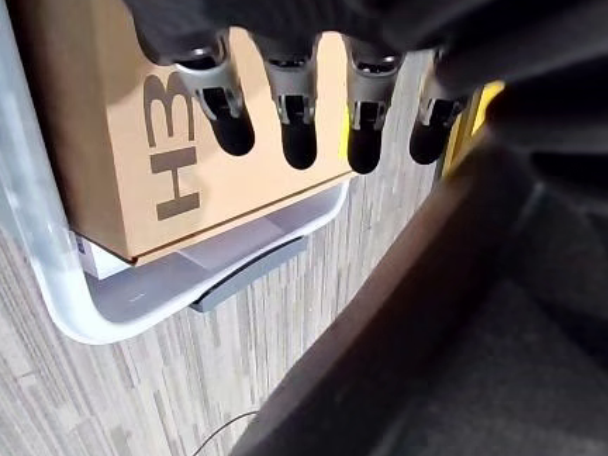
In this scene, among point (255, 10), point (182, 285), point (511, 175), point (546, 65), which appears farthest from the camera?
point (182, 285)

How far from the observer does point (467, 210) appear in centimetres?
11.9

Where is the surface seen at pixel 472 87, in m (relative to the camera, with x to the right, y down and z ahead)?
(0.029, -0.024, 0.077)

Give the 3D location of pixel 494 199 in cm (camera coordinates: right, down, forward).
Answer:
(5.1, -0.8, 11.6)

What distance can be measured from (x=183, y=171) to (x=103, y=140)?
5.3cm

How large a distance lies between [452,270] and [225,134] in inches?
4.86

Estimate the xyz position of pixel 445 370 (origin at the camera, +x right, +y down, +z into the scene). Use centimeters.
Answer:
(3.3, 3.3, 9.8)

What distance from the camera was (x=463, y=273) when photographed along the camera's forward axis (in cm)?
10.9

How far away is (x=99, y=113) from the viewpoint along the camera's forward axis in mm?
284

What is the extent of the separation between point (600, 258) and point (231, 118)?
0.14m

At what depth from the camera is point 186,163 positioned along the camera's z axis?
32.4cm

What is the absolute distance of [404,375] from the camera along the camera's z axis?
10.0 centimetres

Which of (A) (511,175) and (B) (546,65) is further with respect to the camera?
(A) (511,175)

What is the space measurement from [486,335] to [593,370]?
0.03m

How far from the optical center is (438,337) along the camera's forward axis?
10.2 centimetres

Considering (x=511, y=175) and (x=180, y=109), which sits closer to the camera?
(x=511, y=175)

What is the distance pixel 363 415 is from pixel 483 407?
0.03 m

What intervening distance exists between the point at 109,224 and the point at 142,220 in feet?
0.08

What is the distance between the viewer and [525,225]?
0.352 ft

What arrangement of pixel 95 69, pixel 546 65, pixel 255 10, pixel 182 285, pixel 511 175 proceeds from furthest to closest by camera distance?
pixel 182 285
pixel 95 69
pixel 511 175
pixel 255 10
pixel 546 65

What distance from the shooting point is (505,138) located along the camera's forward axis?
86 millimetres

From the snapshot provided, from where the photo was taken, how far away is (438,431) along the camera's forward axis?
3.72 inches

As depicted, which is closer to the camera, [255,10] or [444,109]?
[255,10]
